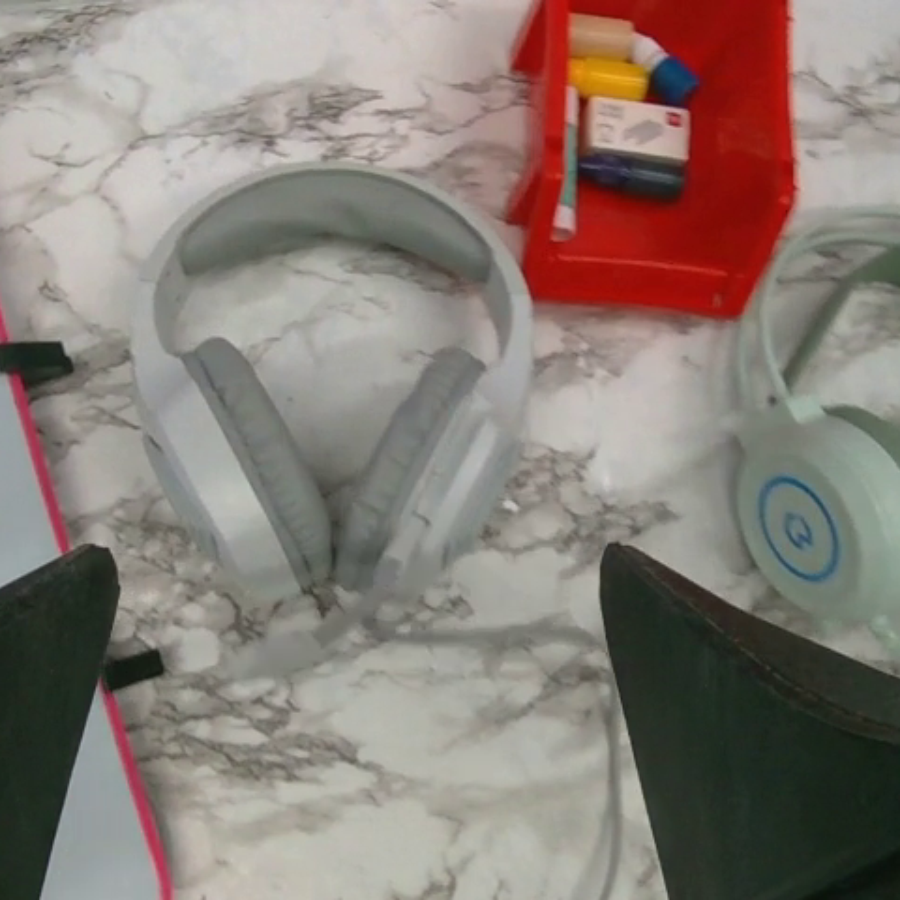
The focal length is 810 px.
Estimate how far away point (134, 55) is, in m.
0.430
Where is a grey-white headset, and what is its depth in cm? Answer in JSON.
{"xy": [240, 488], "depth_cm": 31.0}
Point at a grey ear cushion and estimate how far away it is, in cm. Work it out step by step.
Location: (402, 454)
Edges: (338, 579), (461, 349)
Apparent span = sqrt((461 - 338)^2 + (579 - 349)^2) = 261 px
Real span: about 11.2 cm
Distance from the camera = focal length * real span / apparent span = 810 * 11.2 / 261 = 34.8 cm
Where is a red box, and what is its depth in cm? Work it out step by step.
Location: (734, 38)
Edges: (527, 159), (794, 159)
Apparent span = 794 - 527 = 267 px
Real span: about 12.7 cm
Distance from the camera = focal length * real span / apparent span = 810 * 12.7 / 267 = 38.5 cm
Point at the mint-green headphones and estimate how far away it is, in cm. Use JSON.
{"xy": [859, 525], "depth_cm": 34.3}
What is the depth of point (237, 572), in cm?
31.9
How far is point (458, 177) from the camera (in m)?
0.442
